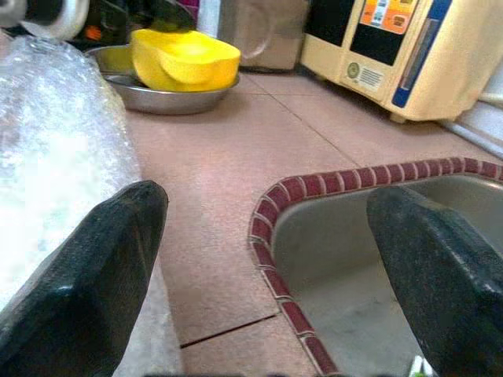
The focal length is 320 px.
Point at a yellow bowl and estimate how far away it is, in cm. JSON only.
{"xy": [174, 62], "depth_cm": 26.0}
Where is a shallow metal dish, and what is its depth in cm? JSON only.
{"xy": [144, 101], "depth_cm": 28.0}
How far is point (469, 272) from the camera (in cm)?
5.8
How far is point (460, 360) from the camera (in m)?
0.06
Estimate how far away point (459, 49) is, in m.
0.31
